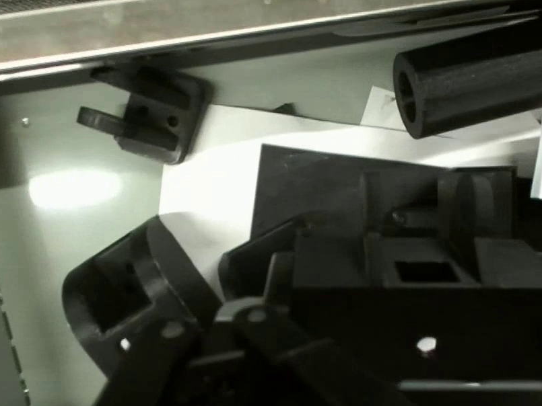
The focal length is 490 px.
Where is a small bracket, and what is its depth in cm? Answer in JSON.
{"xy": [158, 116], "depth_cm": 22.4}
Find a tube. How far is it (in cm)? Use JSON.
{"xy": [495, 79], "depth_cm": 21.1}
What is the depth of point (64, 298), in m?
0.210
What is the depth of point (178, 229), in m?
0.243
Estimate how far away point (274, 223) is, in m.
0.245
